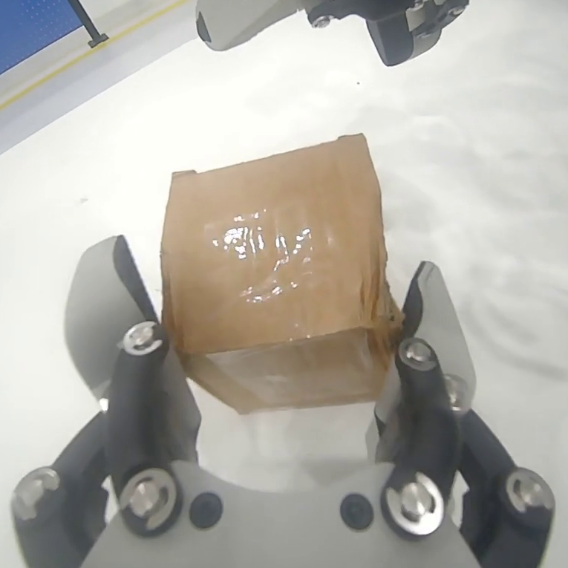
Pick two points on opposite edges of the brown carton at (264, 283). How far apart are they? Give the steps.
Real span ≈ 7.0 cm
Opposite edges: (163, 301), (385, 263)
Apparent span = √((385 - 163)² + (301 - 263)²) = 225 px
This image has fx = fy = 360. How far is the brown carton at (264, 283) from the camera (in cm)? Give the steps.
Depth = focal length · real span / apparent span = 360 · 7.0 / 225 = 11.2 cm
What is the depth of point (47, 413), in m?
0.199
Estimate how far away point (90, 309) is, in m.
0.090
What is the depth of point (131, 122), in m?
0.359
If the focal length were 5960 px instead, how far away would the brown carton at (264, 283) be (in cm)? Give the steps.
Depth = focal length · real span / apparent span = 5960 · 7.0 / 225 = 185.4 cm
